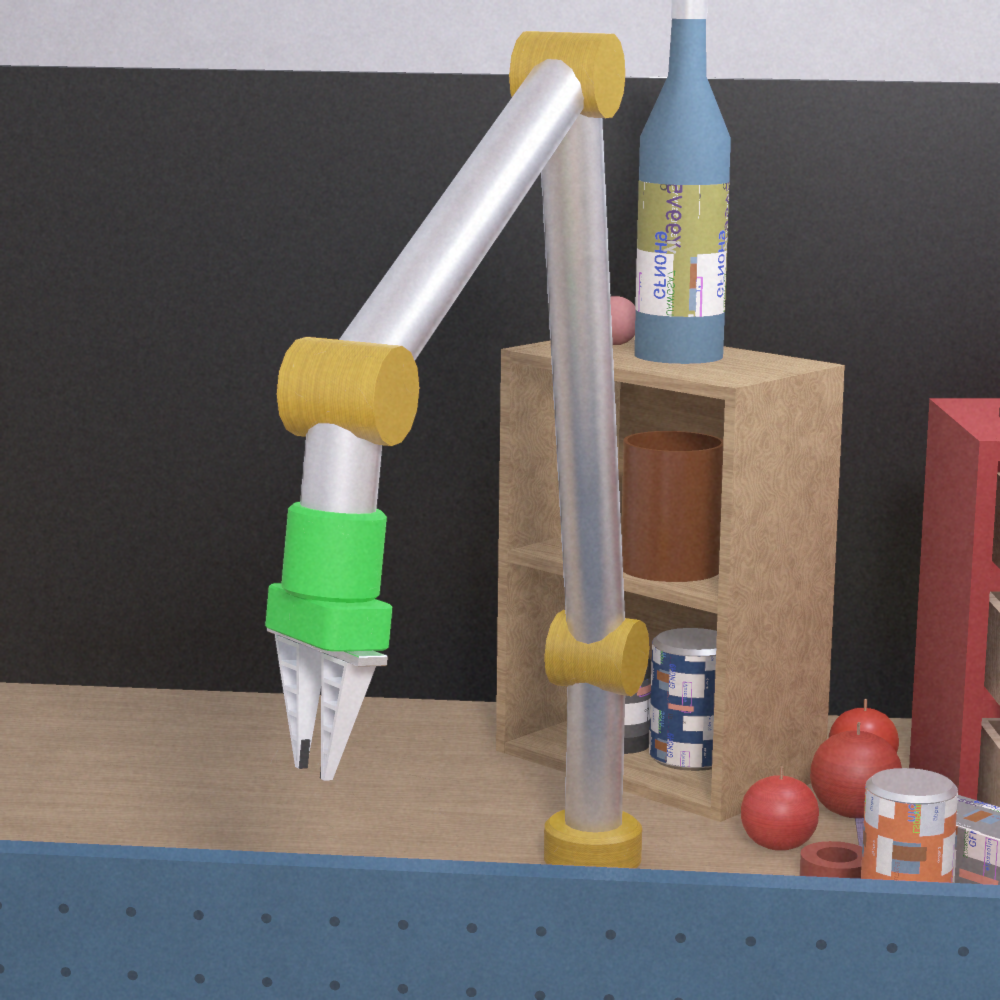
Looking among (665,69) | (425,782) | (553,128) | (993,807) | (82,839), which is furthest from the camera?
(665,69)

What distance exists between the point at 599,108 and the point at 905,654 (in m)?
0.940

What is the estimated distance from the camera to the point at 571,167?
5.489 feet

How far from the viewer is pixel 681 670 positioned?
2.044 meters

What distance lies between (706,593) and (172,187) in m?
0.748

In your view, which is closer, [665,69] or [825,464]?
[825,464]

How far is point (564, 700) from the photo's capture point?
2187 mm

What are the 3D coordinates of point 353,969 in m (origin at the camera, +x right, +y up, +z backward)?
(-0.087, -0.279, -1.411)

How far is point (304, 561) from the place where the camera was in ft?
4.567

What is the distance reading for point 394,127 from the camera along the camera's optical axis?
233.3cm

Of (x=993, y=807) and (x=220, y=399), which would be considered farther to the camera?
(x=220, y=399)

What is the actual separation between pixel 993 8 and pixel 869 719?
2404 millimetres

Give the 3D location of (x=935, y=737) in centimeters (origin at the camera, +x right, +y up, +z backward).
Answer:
(36.7, -20.0, -200.3)

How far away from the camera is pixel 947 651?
1961 millimetres

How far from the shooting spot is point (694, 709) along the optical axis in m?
2.050

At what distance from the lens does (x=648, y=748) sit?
212.3 cm

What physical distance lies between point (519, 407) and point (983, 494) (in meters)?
0.424

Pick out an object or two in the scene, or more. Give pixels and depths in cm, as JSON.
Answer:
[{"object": "bottle", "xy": [683, 207], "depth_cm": 197.0}]
